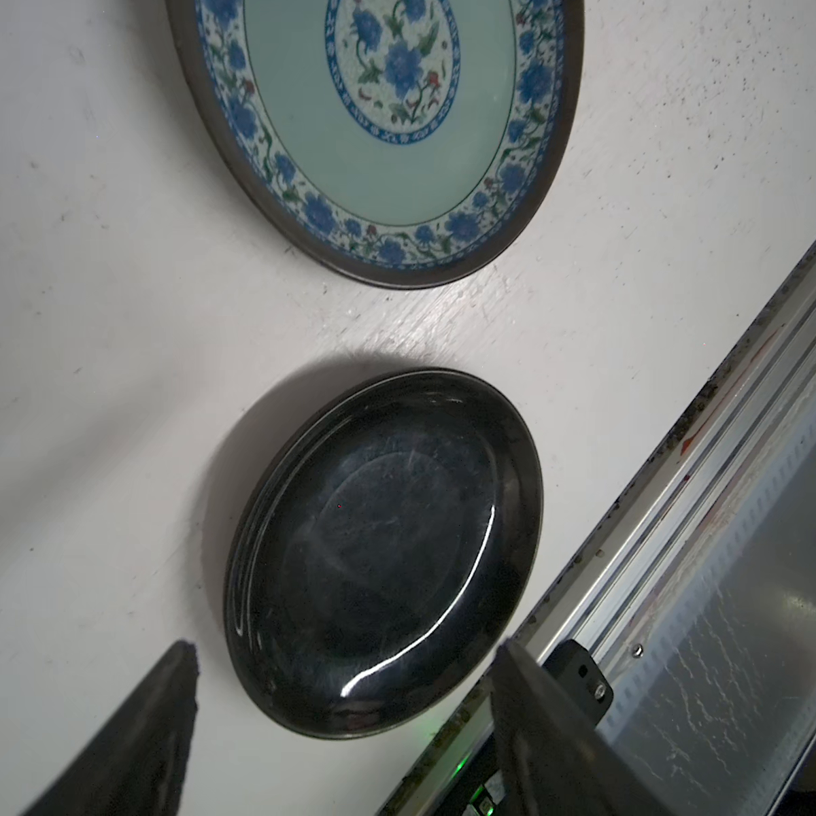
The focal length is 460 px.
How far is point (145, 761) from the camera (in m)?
0.07
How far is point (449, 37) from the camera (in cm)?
16.4
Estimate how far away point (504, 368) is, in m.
0.21
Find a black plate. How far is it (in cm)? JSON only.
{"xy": [385, 545], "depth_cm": 19.6}
